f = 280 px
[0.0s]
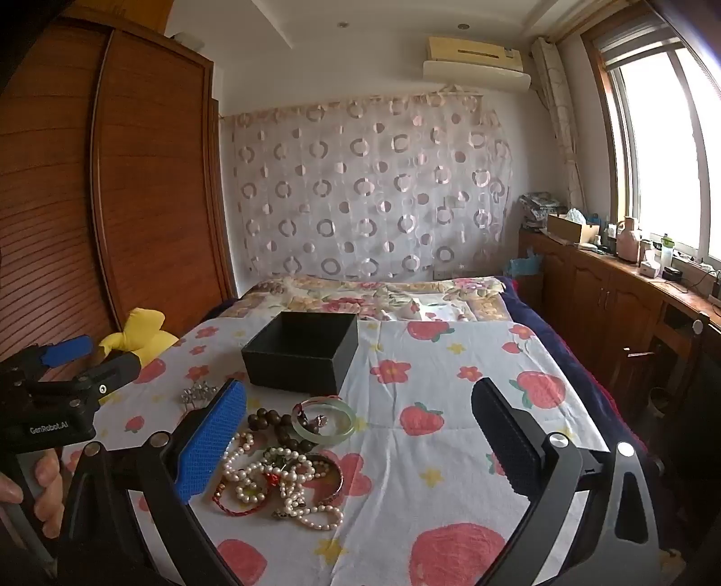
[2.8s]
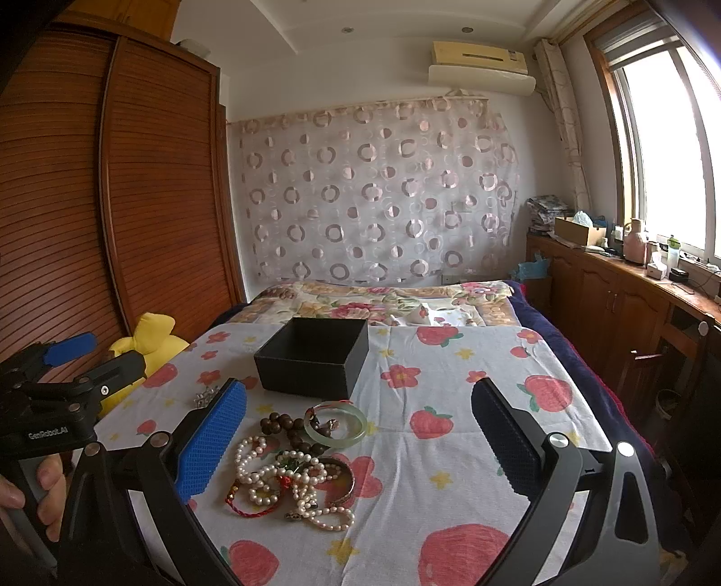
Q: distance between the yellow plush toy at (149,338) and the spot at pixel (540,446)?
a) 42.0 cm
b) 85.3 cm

b

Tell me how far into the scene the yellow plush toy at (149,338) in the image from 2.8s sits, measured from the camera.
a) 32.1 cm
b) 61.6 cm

b

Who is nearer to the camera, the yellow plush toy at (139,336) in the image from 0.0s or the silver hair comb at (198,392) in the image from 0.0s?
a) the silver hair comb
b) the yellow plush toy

a

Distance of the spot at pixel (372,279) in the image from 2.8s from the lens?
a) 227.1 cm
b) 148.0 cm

a

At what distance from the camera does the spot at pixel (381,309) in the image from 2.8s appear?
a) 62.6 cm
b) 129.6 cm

b

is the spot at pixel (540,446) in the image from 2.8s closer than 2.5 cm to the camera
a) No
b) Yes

a

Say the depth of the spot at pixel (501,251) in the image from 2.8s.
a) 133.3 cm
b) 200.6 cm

b

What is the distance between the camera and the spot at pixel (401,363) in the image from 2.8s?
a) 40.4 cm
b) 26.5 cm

a

